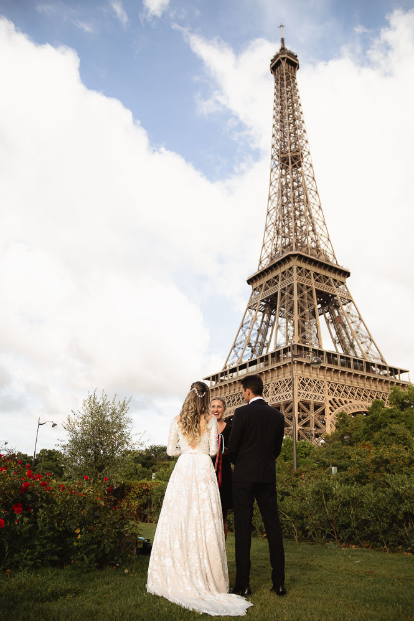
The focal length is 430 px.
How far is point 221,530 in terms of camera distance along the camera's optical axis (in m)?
4.66

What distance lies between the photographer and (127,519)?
6270 mm

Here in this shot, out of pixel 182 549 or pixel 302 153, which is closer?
pixel 182 549

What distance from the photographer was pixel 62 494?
6.06 metres

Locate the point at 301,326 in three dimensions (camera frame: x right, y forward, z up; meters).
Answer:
(7.65, 34.41, -1.26)

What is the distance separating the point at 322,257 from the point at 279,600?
37.5 metres

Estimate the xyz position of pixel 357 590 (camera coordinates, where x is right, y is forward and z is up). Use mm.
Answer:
(1639, 4630, -3041)

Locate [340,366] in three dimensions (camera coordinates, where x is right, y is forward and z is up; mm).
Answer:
(10333, 33010, -4348)

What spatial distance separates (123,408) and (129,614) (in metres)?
15.6

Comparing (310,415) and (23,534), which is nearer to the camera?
(23,534)

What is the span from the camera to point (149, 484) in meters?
15.3

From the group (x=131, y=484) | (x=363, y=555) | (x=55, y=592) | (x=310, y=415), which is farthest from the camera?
(x=310, y=415)

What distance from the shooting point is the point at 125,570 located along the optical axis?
536 cm

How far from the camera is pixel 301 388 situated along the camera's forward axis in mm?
29884

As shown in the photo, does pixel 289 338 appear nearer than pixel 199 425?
No

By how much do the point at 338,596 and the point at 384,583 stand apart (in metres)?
0.87

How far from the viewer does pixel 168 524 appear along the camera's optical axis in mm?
4680

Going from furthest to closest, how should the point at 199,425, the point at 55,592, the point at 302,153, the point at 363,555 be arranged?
1. the point at 302,153
2. the point at 363,555
3. the point at 199,425
4. the point at 55,592

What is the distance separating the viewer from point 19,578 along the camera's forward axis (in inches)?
169

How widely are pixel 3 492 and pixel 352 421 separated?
2645cm

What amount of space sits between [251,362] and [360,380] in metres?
8.67

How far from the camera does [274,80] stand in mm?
50683

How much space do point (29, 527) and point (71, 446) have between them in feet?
44.9
